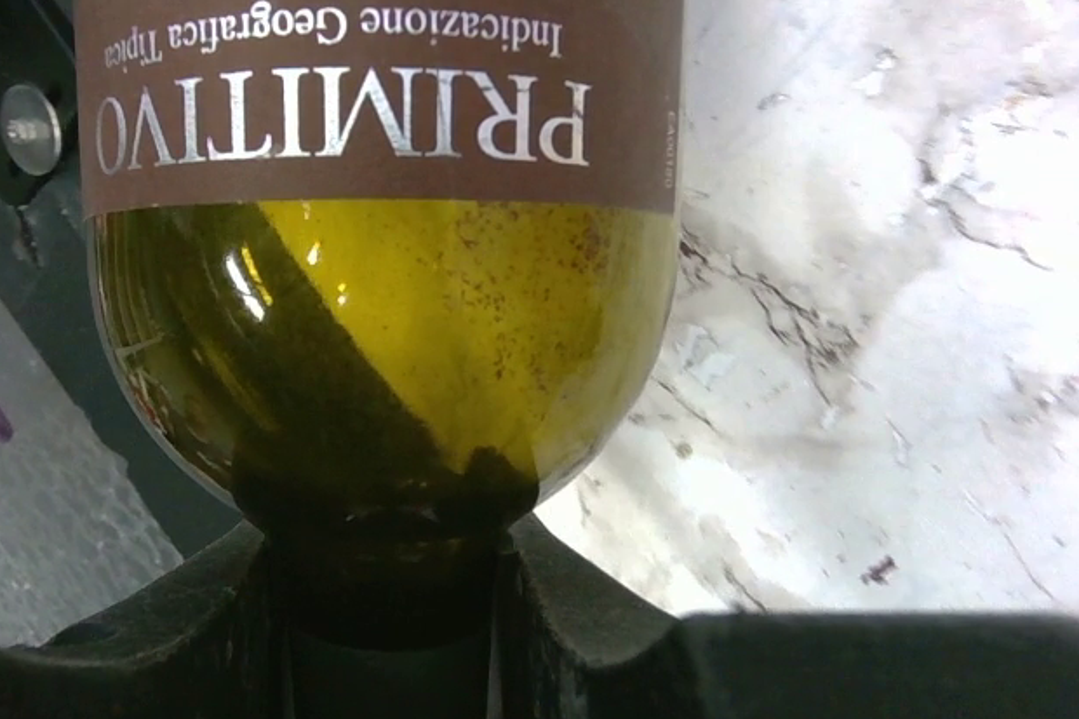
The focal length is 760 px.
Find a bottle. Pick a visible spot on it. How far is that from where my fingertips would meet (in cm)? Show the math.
Where the fingertips would meet: pixel (403, 487), depth ≈ 14.9 cm
Bottle: pixel (382, 134), depth ≈ 8.2 cm
Forward = object depth - fingertip depth = 8.2 - 14.9 = -6.7 cm
Right of the fingertips ≈ 0.0 cm
Down from the fingertips ≈ -4.7 cm
Straight-line distance = √(forward² + right² + down²) = √((-6.7)² + 0.0² + (-4.7)²) = 8.2 cm
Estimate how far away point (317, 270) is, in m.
0.084
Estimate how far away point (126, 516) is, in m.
0.312
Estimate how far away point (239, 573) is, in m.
0.091
